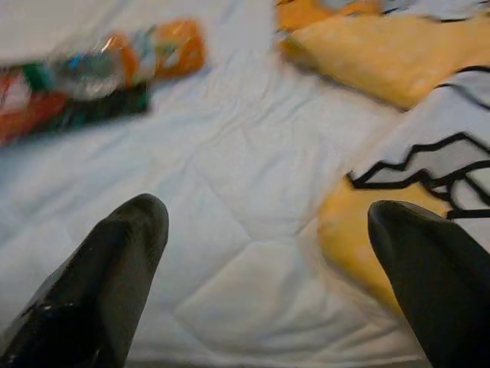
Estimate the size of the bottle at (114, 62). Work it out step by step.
Physical span: about 16.8 cm
Opposite edges: (46, 75), (204, 47)
Apparent span = sqrt((204 - 46)^2 + (75 - 47)^2) = 160 px
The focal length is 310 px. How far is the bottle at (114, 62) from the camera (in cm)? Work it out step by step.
Depth = focal length * physical span / apparent span = 310 * 16.8 / 160 = 32.5 cm
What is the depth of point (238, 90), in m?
0.34
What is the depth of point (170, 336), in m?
0.25
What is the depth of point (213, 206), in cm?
25.5
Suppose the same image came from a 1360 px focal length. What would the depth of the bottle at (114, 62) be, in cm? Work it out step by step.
Depth = focal length * physical span / apparent span = 1360 * 16.8 / 160 = 142.8 cm
